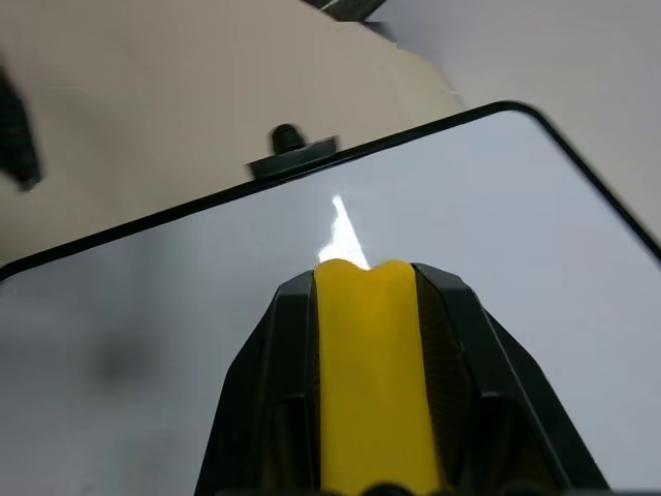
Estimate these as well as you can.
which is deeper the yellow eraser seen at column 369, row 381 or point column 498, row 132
The more distant is point column 498, row 132.
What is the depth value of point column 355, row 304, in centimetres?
Roughly 9.1 cm from the viewpoint.
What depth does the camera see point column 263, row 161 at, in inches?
Approximately 5.2 in.
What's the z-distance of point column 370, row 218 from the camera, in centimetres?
Somewhere near 12.7 cm.
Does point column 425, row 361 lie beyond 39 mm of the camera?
Yes.
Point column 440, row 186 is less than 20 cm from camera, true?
Yes.
